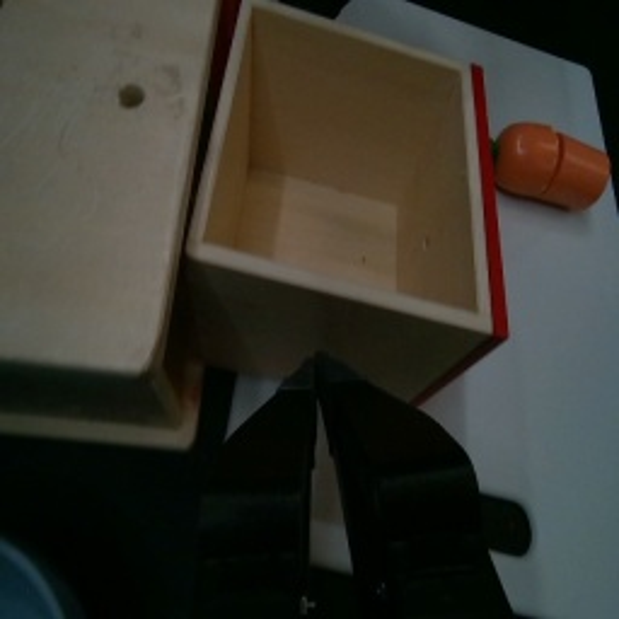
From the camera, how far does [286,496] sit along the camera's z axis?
2.79 inches

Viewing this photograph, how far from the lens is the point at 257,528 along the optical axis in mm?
69

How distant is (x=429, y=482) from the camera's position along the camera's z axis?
0.072 metres

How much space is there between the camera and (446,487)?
0.071 meters

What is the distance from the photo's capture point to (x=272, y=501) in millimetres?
70

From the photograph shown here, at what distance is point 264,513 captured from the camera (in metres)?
0.070

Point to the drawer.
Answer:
[339, 206]
